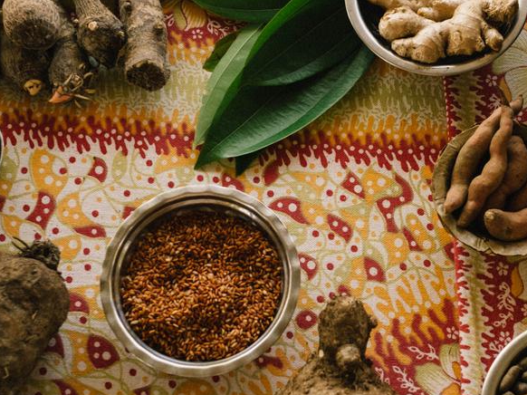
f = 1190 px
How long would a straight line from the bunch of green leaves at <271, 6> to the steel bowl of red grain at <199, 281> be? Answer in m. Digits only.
0.228
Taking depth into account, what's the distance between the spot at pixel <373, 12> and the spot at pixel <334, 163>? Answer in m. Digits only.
0.119
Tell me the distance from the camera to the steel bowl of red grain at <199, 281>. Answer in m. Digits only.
0.856
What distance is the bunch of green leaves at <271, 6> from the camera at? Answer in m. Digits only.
0.927
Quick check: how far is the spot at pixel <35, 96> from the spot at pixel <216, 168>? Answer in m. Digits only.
0.152
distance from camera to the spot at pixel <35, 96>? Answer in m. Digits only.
0.916
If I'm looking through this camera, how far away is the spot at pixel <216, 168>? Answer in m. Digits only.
0.910
